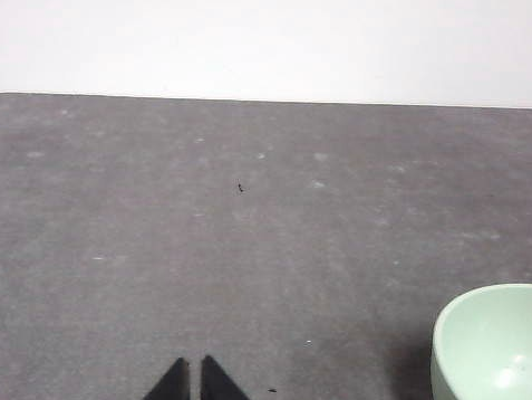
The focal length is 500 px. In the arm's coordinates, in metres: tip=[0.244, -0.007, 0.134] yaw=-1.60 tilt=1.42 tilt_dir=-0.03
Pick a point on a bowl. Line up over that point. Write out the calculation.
Bowl: at (494, 378)
Where the gripper would land: below the image
Offset right in the image ≈ 0.160 m
Offset up in the image ≈ 0.112 m
Image right, in the arm's axes = (cos(yaw), sin(yaw)) = (cos(-1.60), sin(-1.60)) = (-0.029, -1.000)
Image up, in the arm's axes = (-sin(yaw), cos(yaw)) = (1.000, -0.029)
Move = offset right × image right + offset up × image up = 0.160 × (-0.029, -1.000) + 0.112 × (1.000, -0.029) = (0.107, -0.163) m
Goal = tip + move = (0.244, -0.007) + (0.107, -0.163) = (0.351, -0.170) m
Distance to move = √(0.107² + (-0.163)²) = 0.195 m
Lined up already (within 0.02 m)? 0.195 ≥ 0.02, so no
